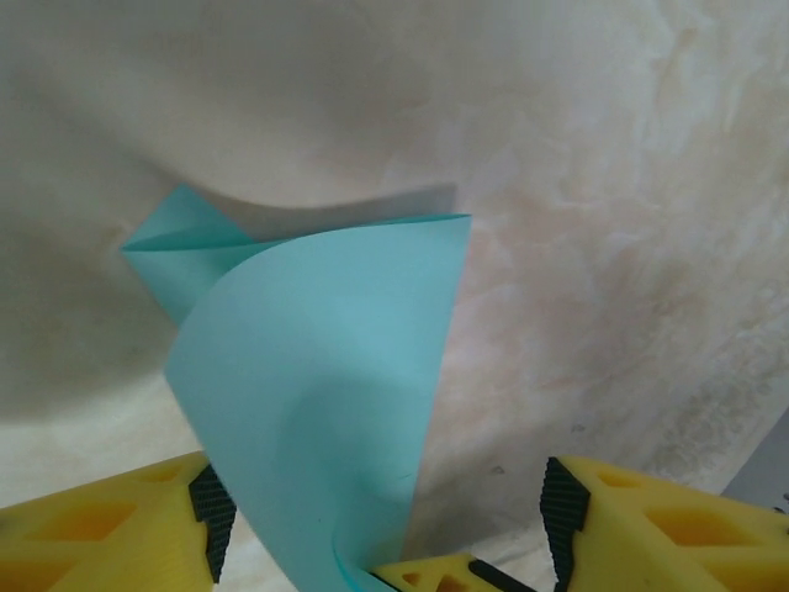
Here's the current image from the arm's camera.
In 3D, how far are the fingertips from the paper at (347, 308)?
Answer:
roughly 1.4 in
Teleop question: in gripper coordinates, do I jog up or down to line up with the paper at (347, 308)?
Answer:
up
